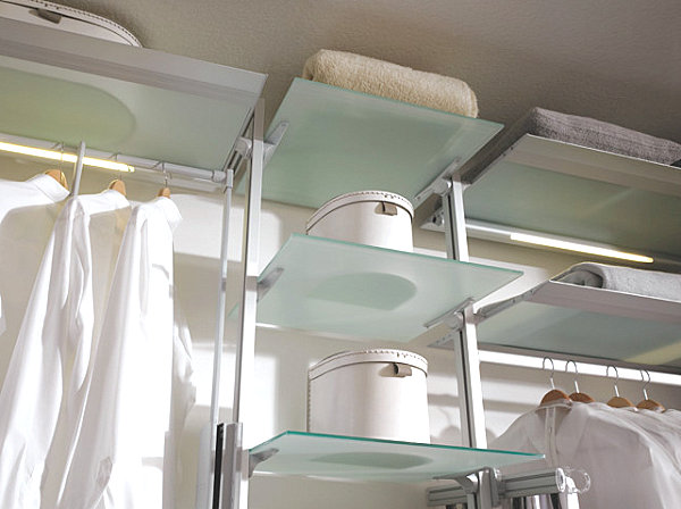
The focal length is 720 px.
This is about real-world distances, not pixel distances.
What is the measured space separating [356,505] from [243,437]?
0.44 meters

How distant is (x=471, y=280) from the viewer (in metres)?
1.30

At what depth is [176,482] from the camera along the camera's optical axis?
1114 millimetres

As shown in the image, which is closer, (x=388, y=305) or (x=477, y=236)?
(x=388, y=305)

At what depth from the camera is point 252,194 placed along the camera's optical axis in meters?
1.25

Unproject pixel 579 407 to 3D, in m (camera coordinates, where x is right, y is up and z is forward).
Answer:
(0.44, -0.28, 1.33)

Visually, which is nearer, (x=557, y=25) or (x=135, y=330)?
(x=135, y=330)

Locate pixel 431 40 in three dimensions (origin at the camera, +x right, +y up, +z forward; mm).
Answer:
(187, 437, 1474)

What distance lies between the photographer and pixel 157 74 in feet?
4.10

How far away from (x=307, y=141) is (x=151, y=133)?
301 millimetres

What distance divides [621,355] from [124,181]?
1218 mm

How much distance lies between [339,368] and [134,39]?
0.75 metres

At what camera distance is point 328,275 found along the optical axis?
1264 mm

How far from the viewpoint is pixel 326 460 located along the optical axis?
1.16 meters

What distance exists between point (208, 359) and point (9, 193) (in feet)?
1.55

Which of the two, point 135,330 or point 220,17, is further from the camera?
point 220,17

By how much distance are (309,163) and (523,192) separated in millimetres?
500

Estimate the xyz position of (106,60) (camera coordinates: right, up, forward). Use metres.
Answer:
(-0.40, 0.33, 1.22)

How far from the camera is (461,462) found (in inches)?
46.8

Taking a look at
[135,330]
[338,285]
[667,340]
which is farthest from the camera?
[667,340]

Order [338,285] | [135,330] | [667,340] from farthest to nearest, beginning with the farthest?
[667,340]
[338,285]
[135,330]

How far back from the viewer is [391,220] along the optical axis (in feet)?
4.20

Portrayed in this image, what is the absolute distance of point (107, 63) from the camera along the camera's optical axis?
123 centimetres
